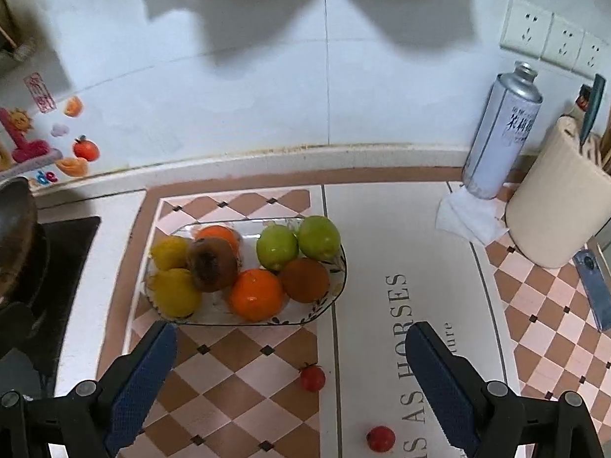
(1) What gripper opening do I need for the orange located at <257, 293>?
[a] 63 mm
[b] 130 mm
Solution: [a]
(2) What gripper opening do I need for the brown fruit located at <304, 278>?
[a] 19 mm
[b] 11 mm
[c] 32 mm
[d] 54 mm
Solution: [d]
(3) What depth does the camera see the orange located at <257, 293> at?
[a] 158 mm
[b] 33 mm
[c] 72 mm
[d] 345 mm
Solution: [d]
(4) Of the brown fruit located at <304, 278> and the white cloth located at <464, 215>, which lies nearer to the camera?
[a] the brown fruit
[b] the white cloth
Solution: [a]
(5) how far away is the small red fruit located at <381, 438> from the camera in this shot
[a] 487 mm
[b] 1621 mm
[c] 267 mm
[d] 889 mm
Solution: [c]
